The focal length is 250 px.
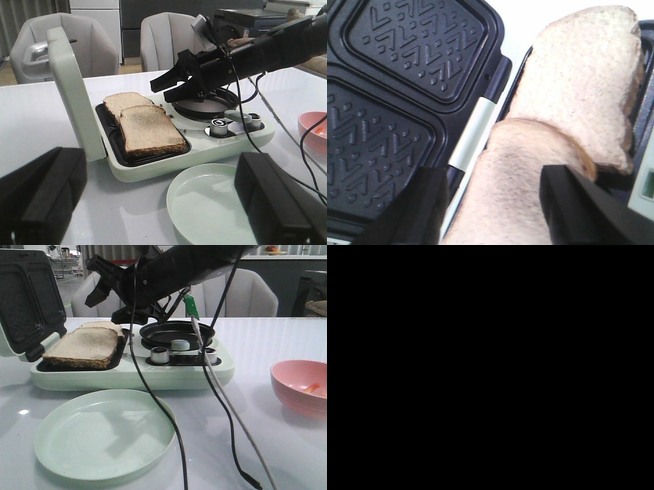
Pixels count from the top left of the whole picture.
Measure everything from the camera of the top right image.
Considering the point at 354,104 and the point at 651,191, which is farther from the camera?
the point at 354,104

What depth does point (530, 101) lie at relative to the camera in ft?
0.69

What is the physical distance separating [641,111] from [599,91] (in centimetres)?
2.8

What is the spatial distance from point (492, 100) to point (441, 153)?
7.6 centimetres

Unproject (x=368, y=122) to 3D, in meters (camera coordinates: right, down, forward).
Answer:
(-0.101, 0.005, 0.213)

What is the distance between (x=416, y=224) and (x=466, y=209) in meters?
0.13

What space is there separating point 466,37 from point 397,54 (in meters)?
0.07

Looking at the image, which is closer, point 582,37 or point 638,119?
point 638,119

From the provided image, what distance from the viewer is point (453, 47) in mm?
253

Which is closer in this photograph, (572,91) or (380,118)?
(572,91)

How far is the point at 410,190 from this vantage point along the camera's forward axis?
9.2 cm

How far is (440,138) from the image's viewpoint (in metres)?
0.24

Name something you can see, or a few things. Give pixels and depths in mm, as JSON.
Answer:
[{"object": "bread", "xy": [493, 204], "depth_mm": 184}]

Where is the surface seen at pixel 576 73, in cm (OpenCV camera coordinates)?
(6.6, -3.3, 19.0)

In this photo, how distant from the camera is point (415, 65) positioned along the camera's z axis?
9.20 inches

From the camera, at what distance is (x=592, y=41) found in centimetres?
19.2

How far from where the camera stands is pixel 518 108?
0.712ft

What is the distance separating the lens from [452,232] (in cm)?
20.4
